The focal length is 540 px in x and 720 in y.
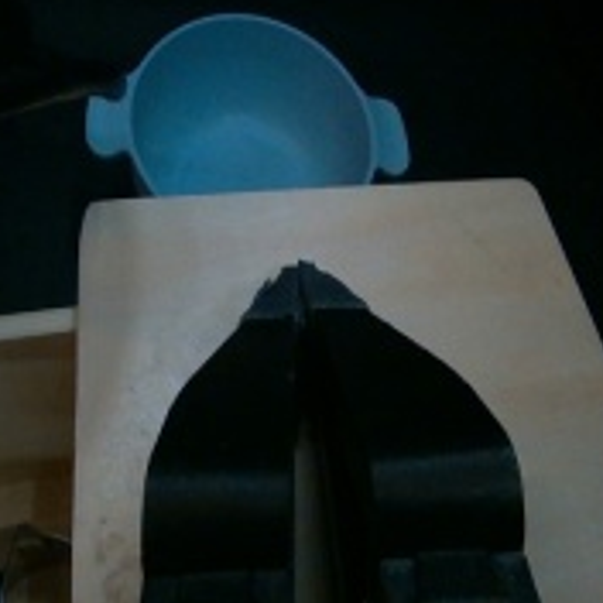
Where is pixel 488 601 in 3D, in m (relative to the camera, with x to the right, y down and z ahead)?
(0.023, 0.028, 0.071)

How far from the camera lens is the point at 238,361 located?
3.92 inches

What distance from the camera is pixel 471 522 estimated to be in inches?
2.91

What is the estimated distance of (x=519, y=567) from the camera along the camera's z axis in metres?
0.074

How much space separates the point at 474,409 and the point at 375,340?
0.086 ft

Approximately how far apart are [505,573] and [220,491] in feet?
0.124

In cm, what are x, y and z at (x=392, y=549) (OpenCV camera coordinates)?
(1.2, 2.5, 7.4)

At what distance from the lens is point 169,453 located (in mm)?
75

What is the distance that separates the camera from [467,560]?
0.074 meters

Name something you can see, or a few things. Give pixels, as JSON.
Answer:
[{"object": "wooden box", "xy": [450, 296]}, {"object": "bowl", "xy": [244, 104]}]

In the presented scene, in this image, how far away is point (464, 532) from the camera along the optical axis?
0.074 m

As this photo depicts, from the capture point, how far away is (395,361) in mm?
97

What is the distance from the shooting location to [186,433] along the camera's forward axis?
7.8cm

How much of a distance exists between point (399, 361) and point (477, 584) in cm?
3.2
